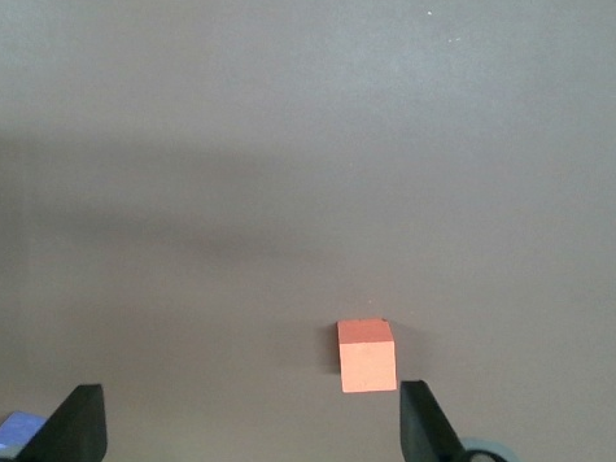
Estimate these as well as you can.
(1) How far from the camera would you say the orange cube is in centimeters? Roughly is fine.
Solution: approx. 56 centimetres
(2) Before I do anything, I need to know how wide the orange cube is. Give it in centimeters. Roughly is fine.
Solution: approx. 6 centimetres
